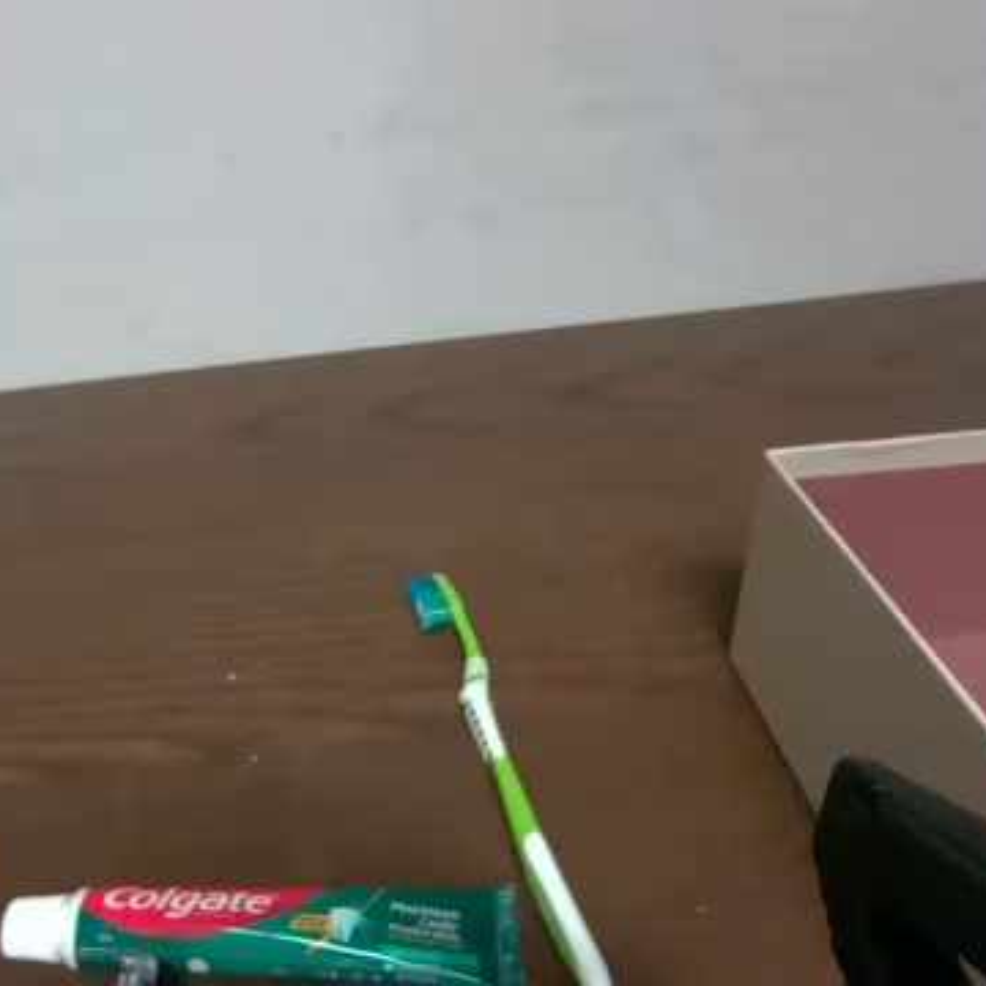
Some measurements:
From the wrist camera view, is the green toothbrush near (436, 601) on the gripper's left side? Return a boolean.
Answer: False
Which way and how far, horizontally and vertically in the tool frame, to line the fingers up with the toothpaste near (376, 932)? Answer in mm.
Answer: Move the gripper 1mm right and 143mm down.
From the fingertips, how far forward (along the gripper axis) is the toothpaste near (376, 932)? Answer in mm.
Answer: 95mm forward.
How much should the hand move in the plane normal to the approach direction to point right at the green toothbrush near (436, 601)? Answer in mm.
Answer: Move the gripper 26mm right and 133mm down.
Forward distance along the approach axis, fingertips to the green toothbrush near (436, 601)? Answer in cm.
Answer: Still 24.7cm.
